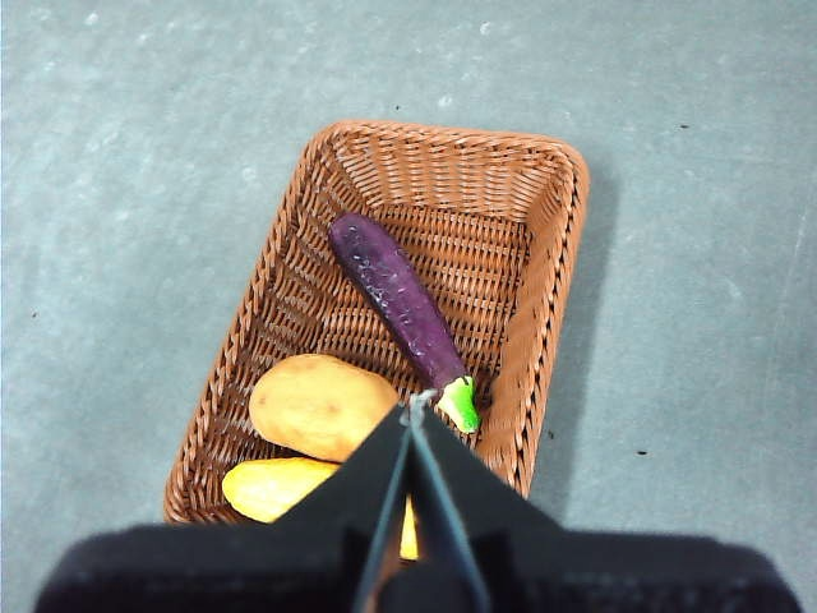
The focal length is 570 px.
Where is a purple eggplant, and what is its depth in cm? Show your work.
Position in the image: (388, 293)
Edge pixels: (342, 216), (474, 407)
Apparent size = √((474 − 342)² + (407 − 216)²) = 232 px
Physical size ≈ 15.1 cm
Distance = focal length × physical size ÷ apparent size = 570 × 15.1 ÷ 232 = 37.1 cm
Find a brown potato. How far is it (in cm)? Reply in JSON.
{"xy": [318, 405], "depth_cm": 31.4}
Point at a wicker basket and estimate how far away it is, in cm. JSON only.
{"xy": [550, 257], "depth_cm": 33.7}
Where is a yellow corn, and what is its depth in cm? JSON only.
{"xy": [273, 488], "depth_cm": 31.3}
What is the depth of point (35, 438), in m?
0.412
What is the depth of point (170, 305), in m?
0.436
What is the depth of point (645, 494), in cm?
33.3
